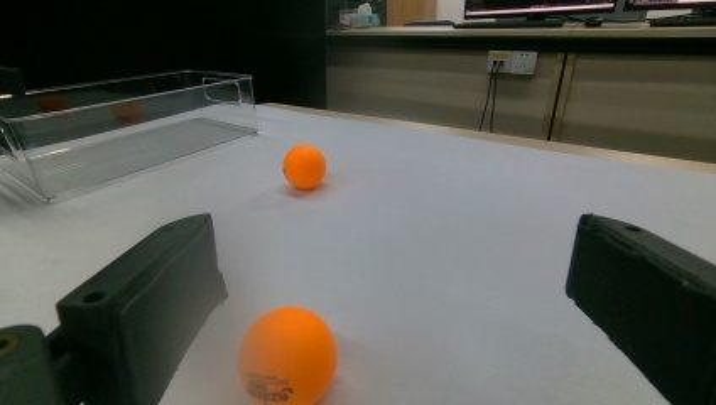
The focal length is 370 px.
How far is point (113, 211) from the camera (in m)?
0.318
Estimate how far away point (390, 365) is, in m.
0.170
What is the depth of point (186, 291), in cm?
7.6
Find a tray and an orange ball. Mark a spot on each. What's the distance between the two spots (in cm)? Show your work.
Tray: at (88, 132), depth ≈ 34.1 cm
Orange ball: at (304, 161), depth ≈ 32.4 cm
Gap across the image ≈ 20.7 cm
Depth gap = 34.1 - 32.4 = 1.7 cm
Distance = √(gap across the image² + depth gap²) = √(20.7² + 1.7²) = 20.8 cm
